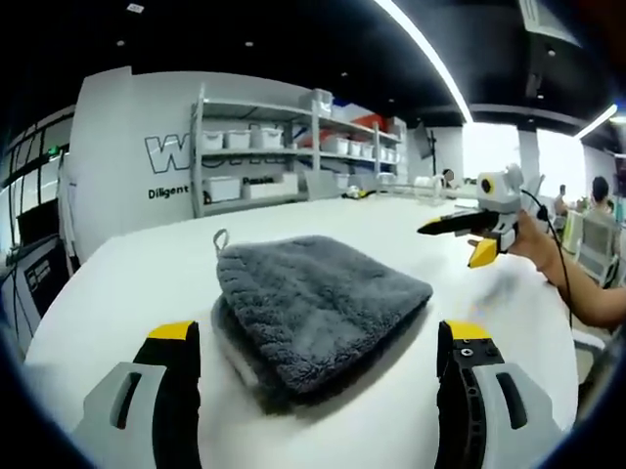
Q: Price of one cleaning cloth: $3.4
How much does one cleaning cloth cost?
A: $3.4
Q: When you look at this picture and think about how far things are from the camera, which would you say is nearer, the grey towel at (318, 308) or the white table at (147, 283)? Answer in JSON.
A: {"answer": "grey towel"}
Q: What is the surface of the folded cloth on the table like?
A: It looks soft and fluffy, with a plush pile.
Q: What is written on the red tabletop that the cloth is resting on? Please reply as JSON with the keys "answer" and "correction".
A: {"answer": null, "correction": "The tabletop is white, not red, and no writing is visible on it."}
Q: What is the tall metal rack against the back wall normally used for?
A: Storing boxes and other items
